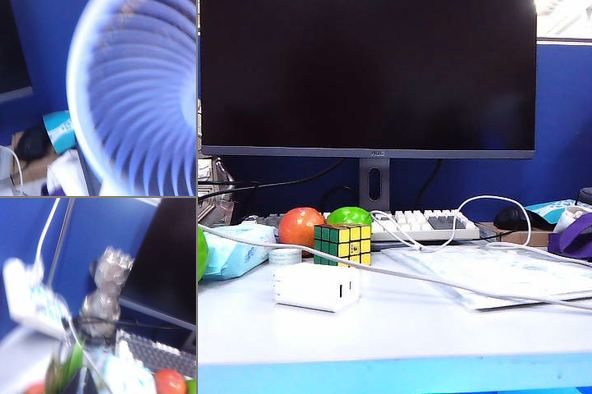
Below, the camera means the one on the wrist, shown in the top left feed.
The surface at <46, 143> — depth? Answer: 60.2 cm.
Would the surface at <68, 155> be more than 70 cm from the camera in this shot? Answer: Nope.
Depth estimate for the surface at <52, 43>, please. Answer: 64.0 cm.
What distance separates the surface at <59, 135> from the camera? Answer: 59.8 cm.
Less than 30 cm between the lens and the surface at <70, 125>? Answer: Nope.
